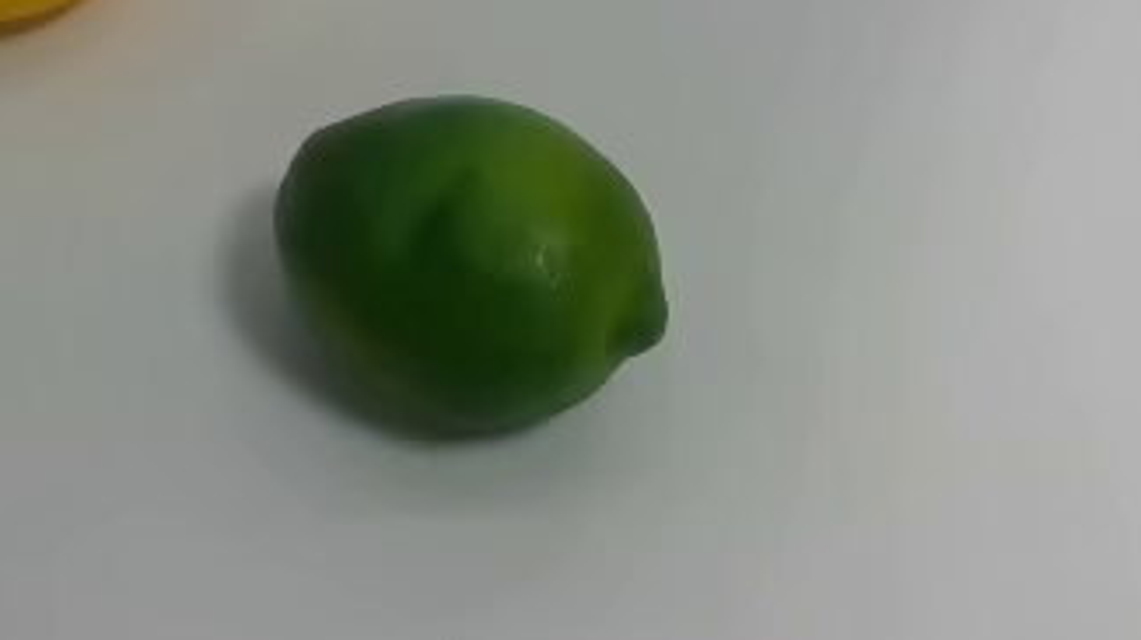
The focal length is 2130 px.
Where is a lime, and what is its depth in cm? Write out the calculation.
Position in the image: (474, 264)
Opposite edges: (307, 315), (642, 203)
Size in pixels = √((642 - 307)² + (315 - 203)²) = 353 px
Actual size ≈ 7.3 cm
Depth = focal length × actual size / size in pixels = 2130 × 7.3 / 353 = 44.0 cm
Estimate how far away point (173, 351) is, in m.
0.474
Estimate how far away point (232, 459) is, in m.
0.457
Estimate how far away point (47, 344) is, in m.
0.474
